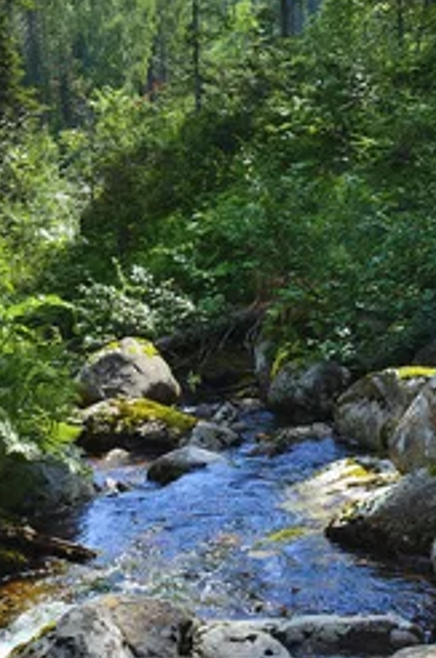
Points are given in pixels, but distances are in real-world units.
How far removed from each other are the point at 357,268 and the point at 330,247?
113 cm

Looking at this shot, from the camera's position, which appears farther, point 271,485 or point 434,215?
point 434,215

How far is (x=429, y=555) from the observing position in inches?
352

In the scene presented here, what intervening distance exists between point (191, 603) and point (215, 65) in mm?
21432

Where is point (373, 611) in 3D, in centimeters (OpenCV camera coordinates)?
(114, 205, 816)

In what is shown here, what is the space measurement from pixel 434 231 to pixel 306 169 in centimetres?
706

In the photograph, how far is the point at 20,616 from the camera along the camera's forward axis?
8226mm

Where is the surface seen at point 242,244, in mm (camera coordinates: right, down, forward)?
(409, -1426, 18254)

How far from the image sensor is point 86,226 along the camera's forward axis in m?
23.5

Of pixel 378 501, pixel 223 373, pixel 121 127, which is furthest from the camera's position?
pixel 121 127

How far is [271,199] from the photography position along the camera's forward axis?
1785 cm

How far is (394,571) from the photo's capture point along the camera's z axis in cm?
883

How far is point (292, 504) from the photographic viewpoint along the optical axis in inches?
424

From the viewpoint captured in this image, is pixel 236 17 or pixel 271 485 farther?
pixel 236 17

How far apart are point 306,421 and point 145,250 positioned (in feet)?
26.6

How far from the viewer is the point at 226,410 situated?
14841 mm

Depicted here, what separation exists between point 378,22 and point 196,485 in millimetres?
19925

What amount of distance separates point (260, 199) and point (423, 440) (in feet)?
29.8

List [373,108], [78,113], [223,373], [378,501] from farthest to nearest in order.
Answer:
[78,113] > [373,108] > [223,373] > [378,501]

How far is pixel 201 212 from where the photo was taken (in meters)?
21.1

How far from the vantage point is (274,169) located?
68.1 ft

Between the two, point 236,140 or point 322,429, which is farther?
point 236,140

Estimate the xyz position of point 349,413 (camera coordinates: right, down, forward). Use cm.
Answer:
(151, 96, 1263)
